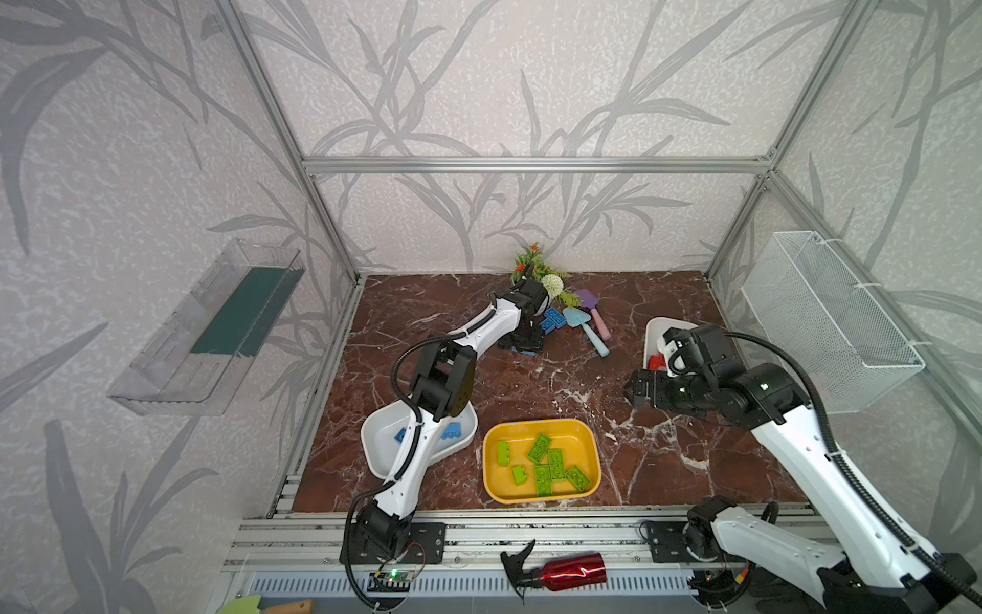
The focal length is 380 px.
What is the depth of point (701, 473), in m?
0.844
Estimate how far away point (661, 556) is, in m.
0.735
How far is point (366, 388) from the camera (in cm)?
97.4
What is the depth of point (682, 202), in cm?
107.6
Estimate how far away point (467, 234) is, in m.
1.152
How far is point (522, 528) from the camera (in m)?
0.781
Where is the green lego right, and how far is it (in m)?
(538, 448), 0.852 m
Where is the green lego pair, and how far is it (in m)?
(555, 470), 0.819 m
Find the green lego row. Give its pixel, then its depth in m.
(519, 475), 0.810 m
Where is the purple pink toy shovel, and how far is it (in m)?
(588, 299), 1.162 m
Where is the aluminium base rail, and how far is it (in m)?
(476, 541), 0.765 m
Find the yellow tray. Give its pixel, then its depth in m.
(525, 460), 0.846 m
